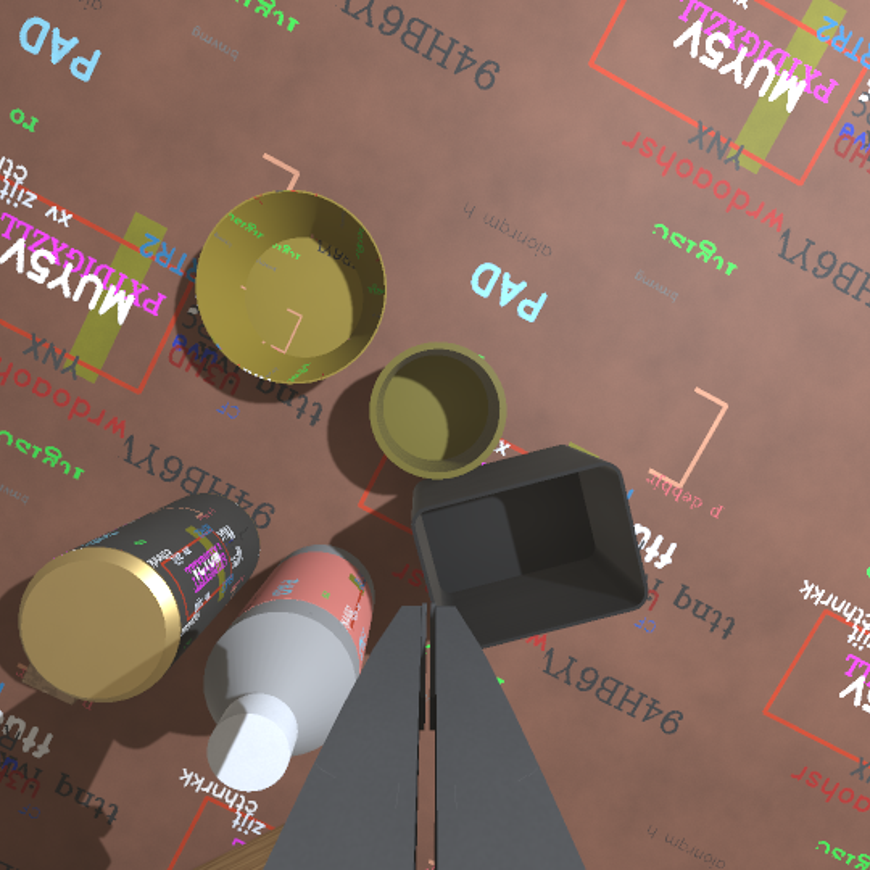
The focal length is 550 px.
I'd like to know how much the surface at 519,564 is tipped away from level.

Approximately 1°.

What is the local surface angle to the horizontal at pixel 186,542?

Approximately 90°.

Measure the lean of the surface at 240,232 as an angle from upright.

Approximately 25°.

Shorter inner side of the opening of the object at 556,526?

Approximately 0.072 m.

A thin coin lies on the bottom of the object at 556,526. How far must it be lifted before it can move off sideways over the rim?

Approximately 0.076 m.

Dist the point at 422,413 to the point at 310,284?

Approximately 0.102 m.

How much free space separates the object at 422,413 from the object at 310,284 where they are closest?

Approximately 0.015 m.

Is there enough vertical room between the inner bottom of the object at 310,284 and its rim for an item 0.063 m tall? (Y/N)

N.

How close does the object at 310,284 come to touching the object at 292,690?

Approximately 0.100 m.

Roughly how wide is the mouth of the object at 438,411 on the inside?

Approximately 0.066 m.

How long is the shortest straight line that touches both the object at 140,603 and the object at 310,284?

Approximately 0.079 m.

